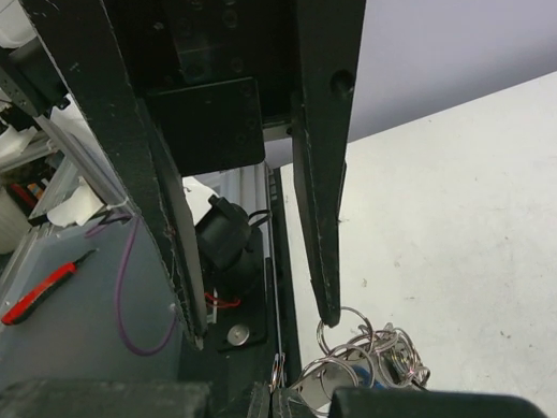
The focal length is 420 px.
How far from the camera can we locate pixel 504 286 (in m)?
0.456

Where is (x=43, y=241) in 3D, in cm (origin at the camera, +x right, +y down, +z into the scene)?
(-52.4, 7.2, 92.7)

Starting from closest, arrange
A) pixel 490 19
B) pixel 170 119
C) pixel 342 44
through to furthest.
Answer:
1. pixel 342 44
2. pixel 170 119
3. pixel 490 19

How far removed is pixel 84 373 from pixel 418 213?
52.0 centimetres

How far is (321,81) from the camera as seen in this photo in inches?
4.70

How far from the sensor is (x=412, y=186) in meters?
0.616

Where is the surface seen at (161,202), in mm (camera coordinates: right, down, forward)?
(-35, -2, 125)

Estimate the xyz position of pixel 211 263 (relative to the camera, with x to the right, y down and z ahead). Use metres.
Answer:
(-0.077, 0.064, 0.492)

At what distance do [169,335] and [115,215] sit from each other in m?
0.374

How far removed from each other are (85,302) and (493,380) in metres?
0.615

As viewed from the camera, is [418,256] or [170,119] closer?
[170,119]

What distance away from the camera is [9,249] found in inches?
114.34

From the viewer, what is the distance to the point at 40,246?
91.3 centimetres

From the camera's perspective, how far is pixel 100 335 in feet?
2.100

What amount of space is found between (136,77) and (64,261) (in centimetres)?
81.3

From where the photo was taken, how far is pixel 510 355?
0.406 meters

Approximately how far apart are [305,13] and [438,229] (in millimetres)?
483

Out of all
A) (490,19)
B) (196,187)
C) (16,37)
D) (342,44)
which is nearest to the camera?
(342,44)

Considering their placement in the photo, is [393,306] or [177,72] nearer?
[177,72]

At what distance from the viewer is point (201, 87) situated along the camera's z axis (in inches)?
5.22

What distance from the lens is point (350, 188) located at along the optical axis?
66.6 centimetres

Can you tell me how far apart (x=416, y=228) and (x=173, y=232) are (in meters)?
0.481

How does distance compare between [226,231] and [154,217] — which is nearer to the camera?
[154,217]
